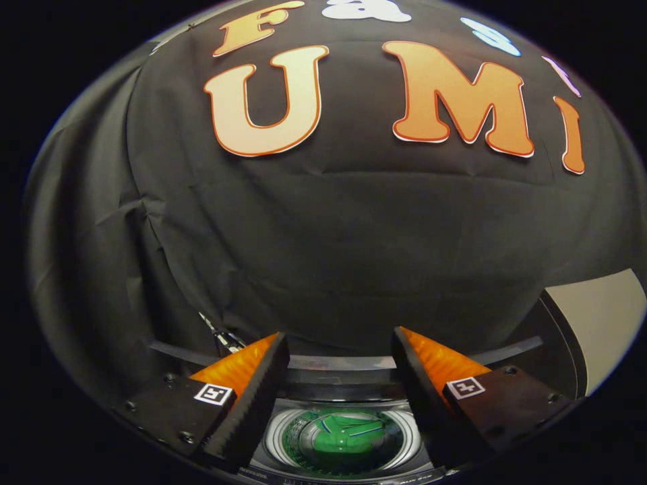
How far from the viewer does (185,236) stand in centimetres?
55.2

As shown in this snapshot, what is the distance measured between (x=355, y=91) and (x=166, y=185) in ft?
1.801

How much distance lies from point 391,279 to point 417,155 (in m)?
0.350

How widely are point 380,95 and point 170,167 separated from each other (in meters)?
0.562

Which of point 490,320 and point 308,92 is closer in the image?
point 308,92

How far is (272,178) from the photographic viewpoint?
0.452 metres

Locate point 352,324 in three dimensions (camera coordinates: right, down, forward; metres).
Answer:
(0.091, 0.303, 0.650)

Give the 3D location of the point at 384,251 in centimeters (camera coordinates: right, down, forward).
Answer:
(14.3, 2.4, 49.7)

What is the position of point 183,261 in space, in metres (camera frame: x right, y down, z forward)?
(-0.444, 0.066, 0.580)

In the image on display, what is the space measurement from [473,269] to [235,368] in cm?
58.8

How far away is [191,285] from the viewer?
0.614 meters

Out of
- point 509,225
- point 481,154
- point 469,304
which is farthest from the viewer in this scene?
point 469,304

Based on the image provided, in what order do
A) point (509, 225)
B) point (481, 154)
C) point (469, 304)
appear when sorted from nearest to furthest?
1. point (481, 154)
2. point (509, 225)
3. point (469, 304)

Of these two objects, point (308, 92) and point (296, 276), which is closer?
point (308, 92)

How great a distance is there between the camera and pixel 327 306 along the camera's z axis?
0.626 meters

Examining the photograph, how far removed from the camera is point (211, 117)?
0.387 metres

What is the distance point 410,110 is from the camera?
317mm

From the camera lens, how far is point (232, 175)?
465 mm

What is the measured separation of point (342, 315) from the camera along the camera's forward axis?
2.085ft

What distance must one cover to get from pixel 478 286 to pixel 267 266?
614mm

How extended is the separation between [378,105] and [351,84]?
0.076m

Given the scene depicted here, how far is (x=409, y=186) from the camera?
0.407 meters
